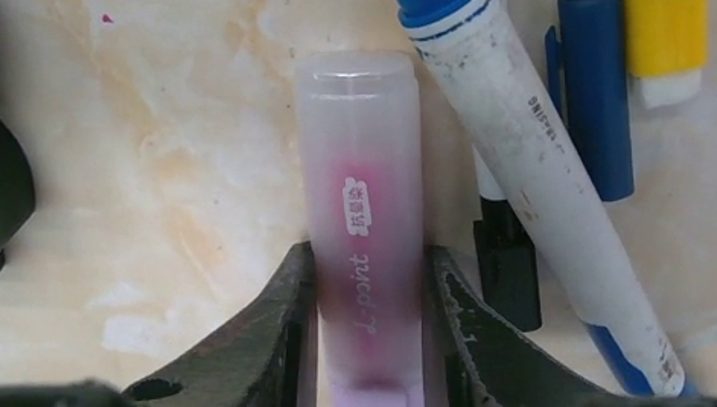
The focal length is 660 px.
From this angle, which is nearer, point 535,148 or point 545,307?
point 535,148

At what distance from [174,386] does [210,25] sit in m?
0.075

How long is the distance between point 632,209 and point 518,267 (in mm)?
31

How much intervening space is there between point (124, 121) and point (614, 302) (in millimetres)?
107

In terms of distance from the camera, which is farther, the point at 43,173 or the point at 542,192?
the point at 43,173

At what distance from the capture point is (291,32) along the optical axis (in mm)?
125

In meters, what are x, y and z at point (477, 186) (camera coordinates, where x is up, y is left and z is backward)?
(0.004, -0.026, -0.141)

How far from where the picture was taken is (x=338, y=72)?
11.8 cm

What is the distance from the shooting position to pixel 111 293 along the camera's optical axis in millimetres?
162

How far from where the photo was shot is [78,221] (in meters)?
0.151

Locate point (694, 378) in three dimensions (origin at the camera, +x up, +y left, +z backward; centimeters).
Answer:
(-4.5, -8.7, -16.8)

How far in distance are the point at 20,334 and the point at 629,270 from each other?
146mm

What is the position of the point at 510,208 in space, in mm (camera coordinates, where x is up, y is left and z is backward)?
(-1, -31, -131)

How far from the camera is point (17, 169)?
0.457 ft

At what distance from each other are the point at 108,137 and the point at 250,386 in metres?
0.083

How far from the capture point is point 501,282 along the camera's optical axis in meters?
0.138

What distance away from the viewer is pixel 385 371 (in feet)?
0.474

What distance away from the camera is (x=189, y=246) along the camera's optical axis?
15.3cm

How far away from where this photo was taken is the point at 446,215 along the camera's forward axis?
14.5 centimetres

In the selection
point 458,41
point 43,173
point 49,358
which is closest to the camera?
point 458,41

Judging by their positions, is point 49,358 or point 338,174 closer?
point 338,174

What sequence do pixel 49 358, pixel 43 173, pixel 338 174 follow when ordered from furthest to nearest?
pixel 49 358
pixel 43 173
pixel 338 174
